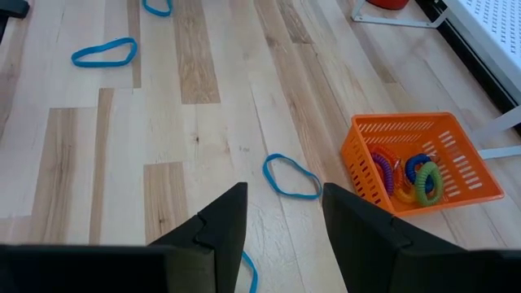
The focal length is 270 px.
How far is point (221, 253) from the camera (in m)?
0.067
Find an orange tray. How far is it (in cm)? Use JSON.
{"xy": [427, 133], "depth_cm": 34.6}
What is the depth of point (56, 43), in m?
0.310
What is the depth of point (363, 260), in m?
0.072
